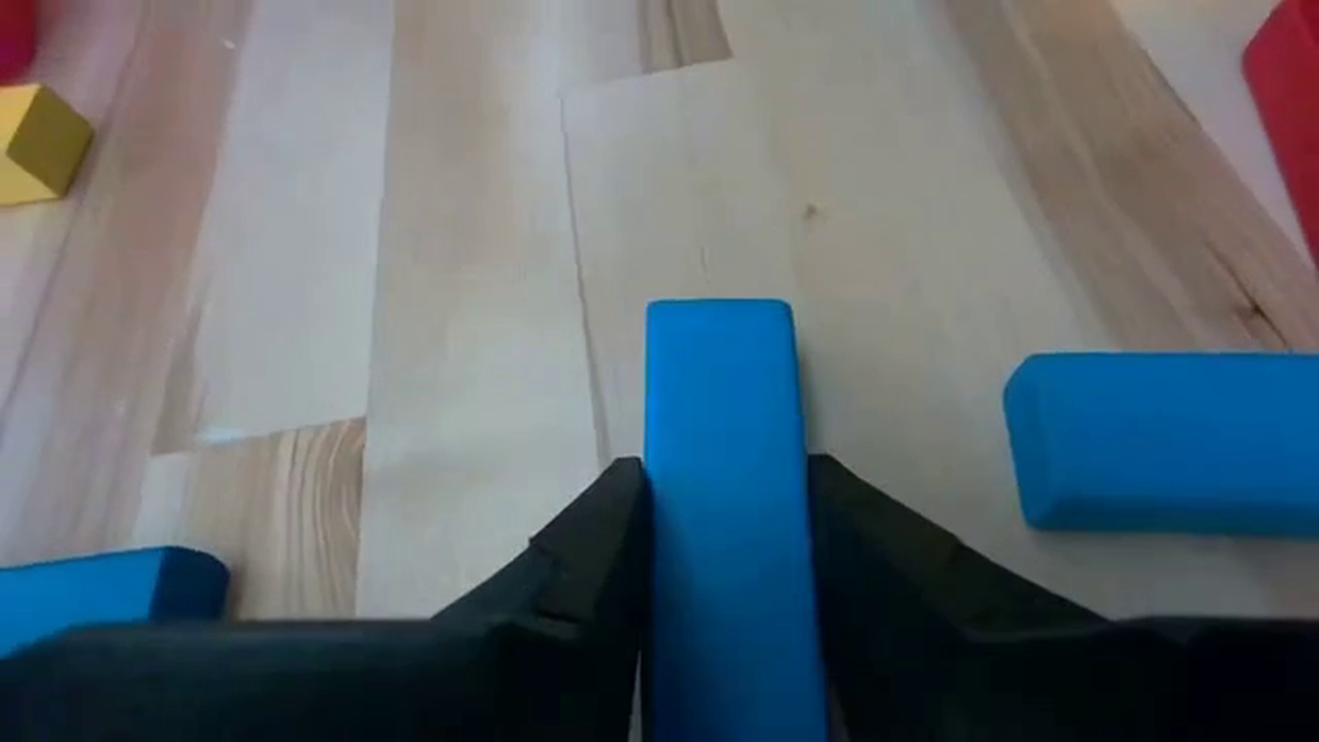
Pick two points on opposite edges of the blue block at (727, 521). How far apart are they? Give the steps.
Actual span ≈ 2.1 cm
Opposite edges: (656, 522), (807, 520)
Apparent span = √((807 - 656)² + (522 - 520)²) = 151 px
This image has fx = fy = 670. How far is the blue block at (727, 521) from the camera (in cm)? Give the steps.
Distance from the camera = focal length · actual span / apparent span = 670 · 2.1 / 151 = 9.3 cm
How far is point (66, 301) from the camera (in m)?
0.141
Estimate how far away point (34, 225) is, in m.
0.153
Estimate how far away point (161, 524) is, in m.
0.118
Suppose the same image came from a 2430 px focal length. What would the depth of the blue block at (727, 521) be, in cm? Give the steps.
Distance from the camera = focal length · actual span / apparent span = 2430 · 2.1 / 151 = 33.8 cm
